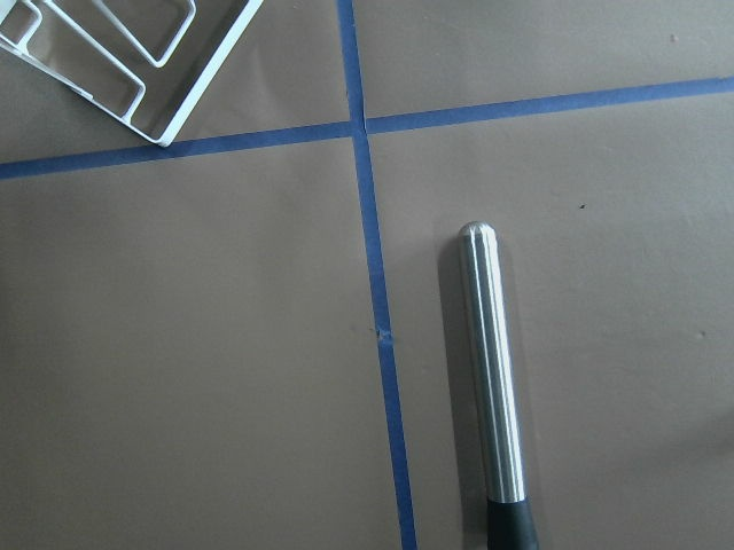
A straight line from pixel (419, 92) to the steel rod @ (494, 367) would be 17.8 centimetres long.
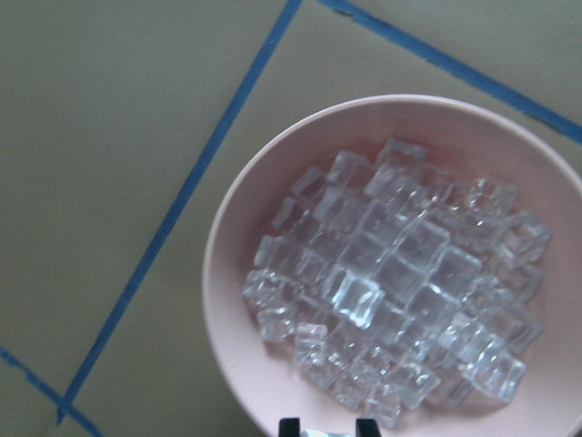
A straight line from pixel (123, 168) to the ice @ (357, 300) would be 22.2 centimetres long.
